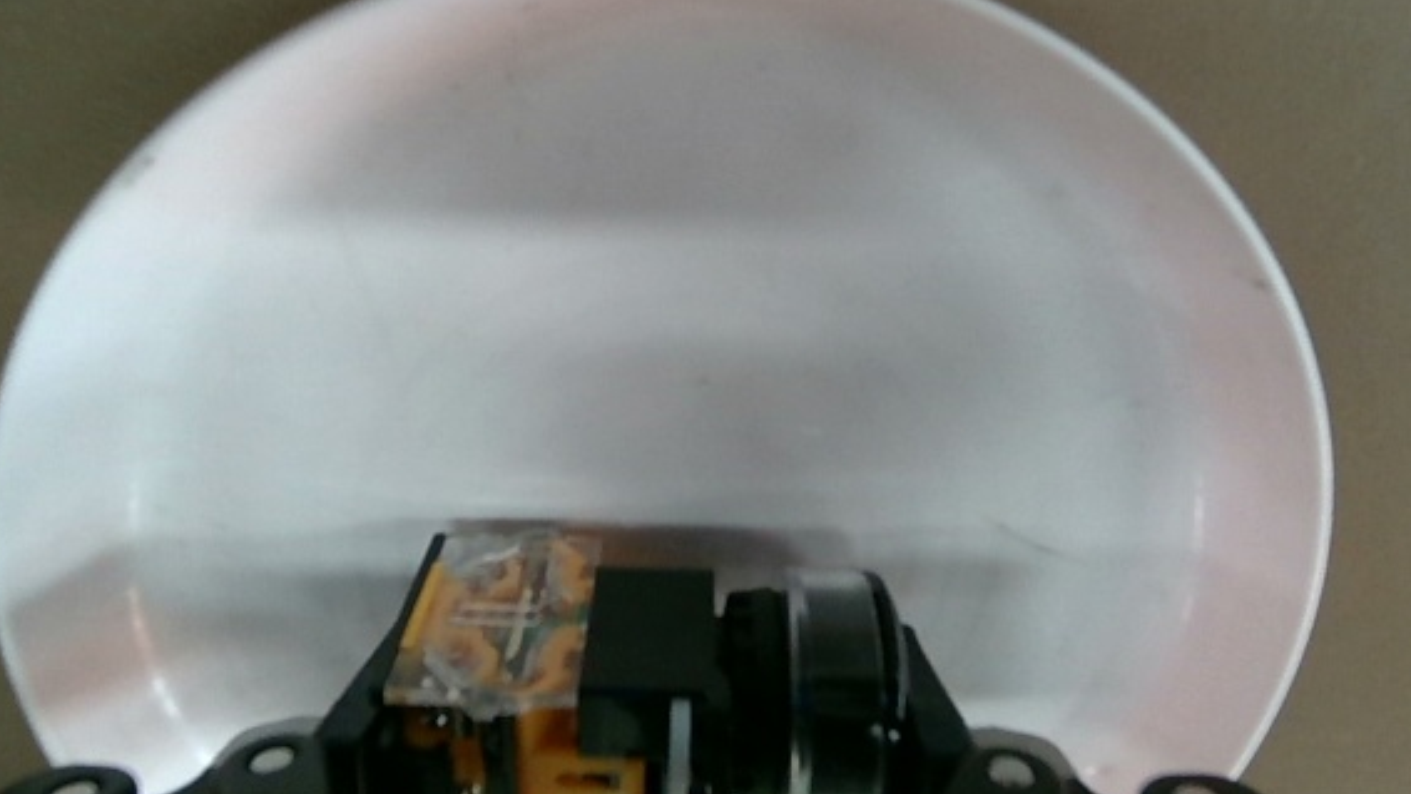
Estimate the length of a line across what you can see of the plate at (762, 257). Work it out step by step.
Physical size ≈ 16.6 cm
Edges: (11, 362), (1315, 369)
Size in the image = √((1315 - 11)² + (369 - 362)²) = 1304 px
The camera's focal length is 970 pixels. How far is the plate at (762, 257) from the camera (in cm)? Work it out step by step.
Depth = focal length · physical size / size in the image = 970 · 16.6 / 1304 = 12.3 cm
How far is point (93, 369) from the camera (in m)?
0.125
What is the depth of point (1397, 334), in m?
0.149
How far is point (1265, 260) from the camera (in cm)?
12.2
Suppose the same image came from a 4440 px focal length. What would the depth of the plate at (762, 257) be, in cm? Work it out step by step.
Depth = focal length · physical size / size in the image = 4440 · 16.6 / 1304 = 56.5 cm
